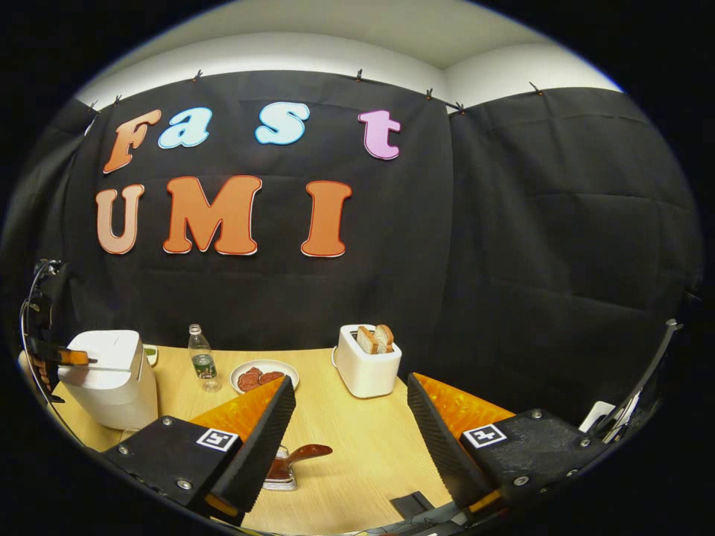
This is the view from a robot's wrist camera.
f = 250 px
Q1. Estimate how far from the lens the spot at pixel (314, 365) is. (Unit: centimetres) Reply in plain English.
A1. In this image, the depth of the spot at pixel (314, 365) is roughly 70.9 cm.

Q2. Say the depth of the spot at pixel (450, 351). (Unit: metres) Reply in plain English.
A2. From the lens, the spot at pixel (450, 351) is about 0.893 m away.

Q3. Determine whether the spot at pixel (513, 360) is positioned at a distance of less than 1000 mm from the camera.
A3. yes

